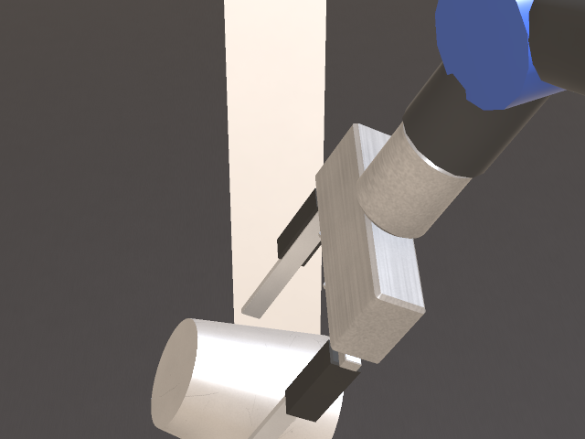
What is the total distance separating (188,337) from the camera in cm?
62.7

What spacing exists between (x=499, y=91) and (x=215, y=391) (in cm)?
23.2

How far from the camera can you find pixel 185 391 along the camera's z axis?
60.6cm

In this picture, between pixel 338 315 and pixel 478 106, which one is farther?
pixel 338 315

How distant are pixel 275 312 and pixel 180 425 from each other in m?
0.692

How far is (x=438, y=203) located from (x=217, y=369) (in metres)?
0.158

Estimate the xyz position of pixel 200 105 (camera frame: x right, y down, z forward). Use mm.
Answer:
(-239, -296, 3071)

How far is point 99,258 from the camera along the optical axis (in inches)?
97.86

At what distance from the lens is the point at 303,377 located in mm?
560

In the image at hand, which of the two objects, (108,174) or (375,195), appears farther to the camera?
(108,174)

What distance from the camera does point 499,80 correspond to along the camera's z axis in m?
0.464

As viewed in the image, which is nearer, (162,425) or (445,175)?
(445,175)

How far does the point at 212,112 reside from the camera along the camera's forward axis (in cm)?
303.7

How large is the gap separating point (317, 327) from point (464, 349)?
0.970 meters

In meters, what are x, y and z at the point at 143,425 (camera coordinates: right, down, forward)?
(-0.259, 0.359, 2.057)

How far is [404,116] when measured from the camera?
516mm

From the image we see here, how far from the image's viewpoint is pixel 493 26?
458 mm
